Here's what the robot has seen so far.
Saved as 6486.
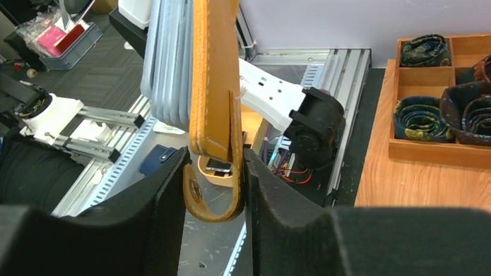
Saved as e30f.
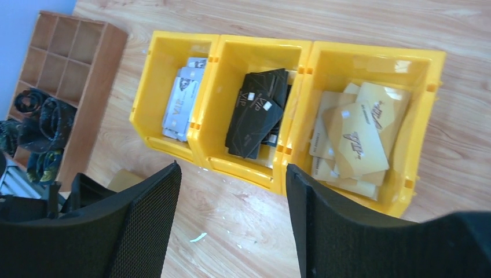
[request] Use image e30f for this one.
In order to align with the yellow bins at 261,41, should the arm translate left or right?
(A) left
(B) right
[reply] (B) right
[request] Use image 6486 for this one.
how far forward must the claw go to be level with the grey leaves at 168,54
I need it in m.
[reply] 0.020 metres
